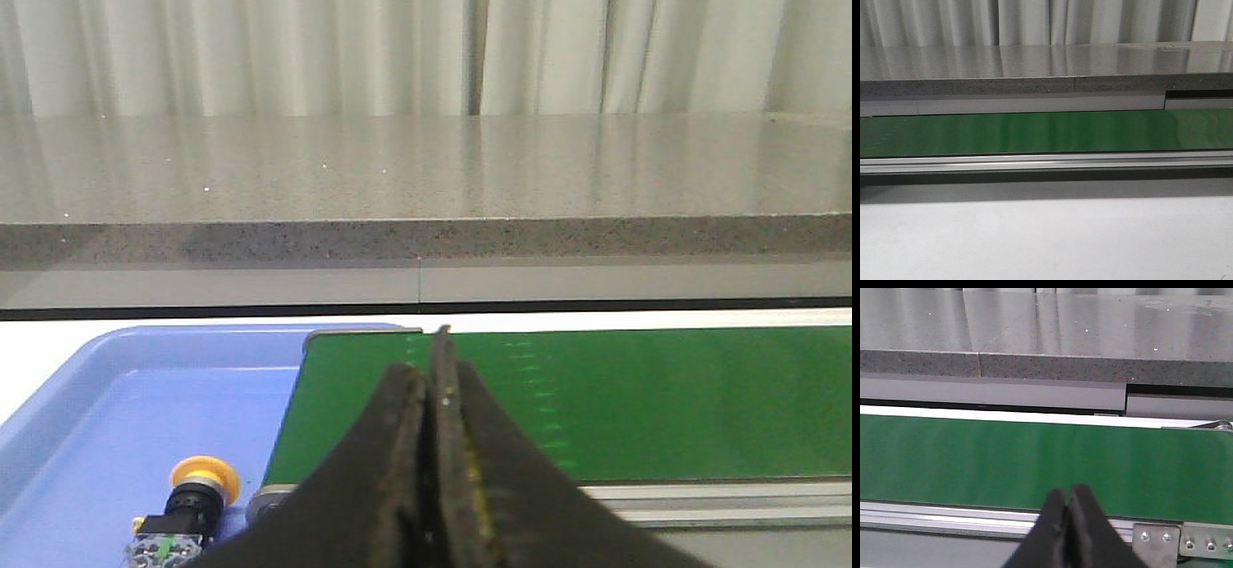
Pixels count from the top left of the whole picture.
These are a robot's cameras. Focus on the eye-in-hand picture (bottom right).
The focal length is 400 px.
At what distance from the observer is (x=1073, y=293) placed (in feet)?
3.73

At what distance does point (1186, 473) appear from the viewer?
1.158ft

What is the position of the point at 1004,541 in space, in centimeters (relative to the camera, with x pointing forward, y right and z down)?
(38.5, -3.9, 10.5)

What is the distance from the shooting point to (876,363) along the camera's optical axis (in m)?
0.63

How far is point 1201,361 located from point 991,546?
0.37 metres

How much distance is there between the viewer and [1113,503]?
0.32 m

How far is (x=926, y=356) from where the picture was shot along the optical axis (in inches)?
24.21

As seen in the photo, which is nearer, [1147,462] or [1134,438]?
[1147,462]

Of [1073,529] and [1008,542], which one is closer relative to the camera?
[1073,529]

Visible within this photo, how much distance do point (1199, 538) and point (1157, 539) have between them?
1.14 inches

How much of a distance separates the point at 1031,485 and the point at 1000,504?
0.03 m

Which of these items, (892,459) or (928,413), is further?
(928,413)

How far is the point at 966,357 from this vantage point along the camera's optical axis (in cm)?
60.4

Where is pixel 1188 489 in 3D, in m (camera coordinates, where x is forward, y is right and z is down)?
(0.331, 0.116, 0.050)

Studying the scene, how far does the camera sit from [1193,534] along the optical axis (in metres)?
0.29

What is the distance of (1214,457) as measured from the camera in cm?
37.4

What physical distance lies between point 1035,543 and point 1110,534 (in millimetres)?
16
